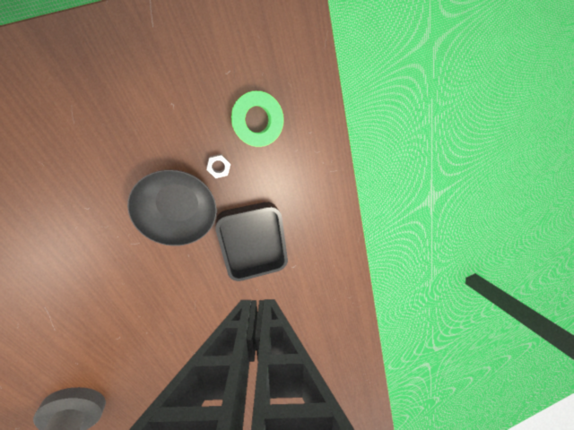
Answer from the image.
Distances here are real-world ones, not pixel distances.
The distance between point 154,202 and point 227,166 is 10.5 centimeters.
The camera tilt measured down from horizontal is 62 deg.
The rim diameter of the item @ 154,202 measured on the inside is 9.7 centimeters.
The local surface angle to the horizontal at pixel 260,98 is 0 deg.
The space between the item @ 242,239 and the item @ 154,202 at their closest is 0.5 centimeters.
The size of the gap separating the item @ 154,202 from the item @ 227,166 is 1.5 centimeters.
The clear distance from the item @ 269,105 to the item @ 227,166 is 3.1 centimeters.
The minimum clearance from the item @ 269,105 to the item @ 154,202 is 7.0 centimeters.
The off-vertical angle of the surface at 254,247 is 90 deg.
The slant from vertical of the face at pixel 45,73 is 90 deg.
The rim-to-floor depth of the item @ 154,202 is 2.6 centimeters.
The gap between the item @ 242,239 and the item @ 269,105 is 8.2 centimeters.
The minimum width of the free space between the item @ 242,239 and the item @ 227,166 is 5.1 centimeters.
